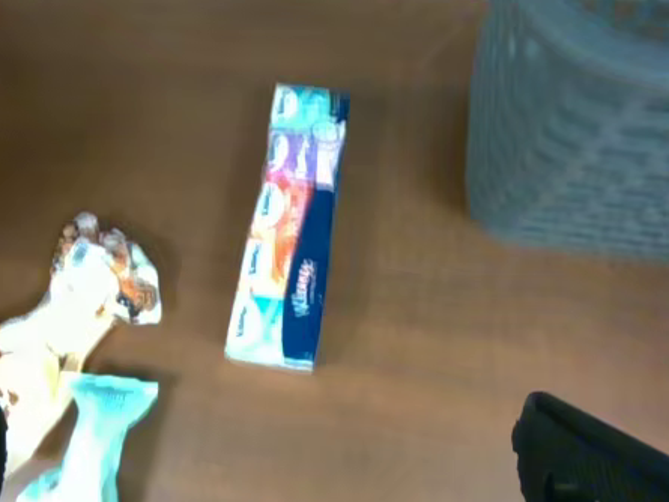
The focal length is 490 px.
### What's the camera depth reading for the surface at (496, 108) in cm?
34.0 centimetres

### For this image, determine the depth of the surface at (522, 329). Measure in cm.
45.4 centimetres

### What's the distance to the surface at (369, 81) from the camera position in cm?
55.5 centimetres

